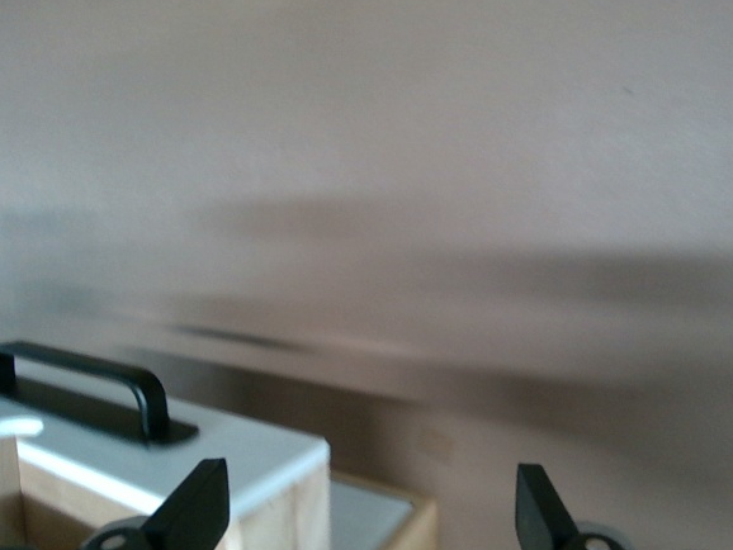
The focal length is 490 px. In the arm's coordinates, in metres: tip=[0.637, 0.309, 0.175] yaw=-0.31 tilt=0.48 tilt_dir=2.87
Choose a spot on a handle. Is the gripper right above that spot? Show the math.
Handle: at (147, 390)
Spot straight below the gripper: (515, 353)
Error right in the image ~ -0.159 m
Error up in the image ~ -0.003 m
Image right, in the arm's axes = (cos(yaw), sin(yaw)) = (cos(-0.31), sin(-0.31)) = (0.952, -0.305)
Image up, in the arm's axes = (-sin(yaw), cos(yaw)) = (0.305, 0.952)
Move = error right * image right + error up * image up = -0.159 * (0.952, -0.305) + (-0.003) * (0.305, 0.952) = (-0.152, 0.046) m
Goal = tip + move = (0.637, 0.309) + (-0.152, 0.046) = (0.485, 0.355) m
Length of the move = sqrt((-0.152)**2 + 0.046**2) = 0.159 m
Lined up (within 0.02 m)? 0.159 >= 0.02, so no
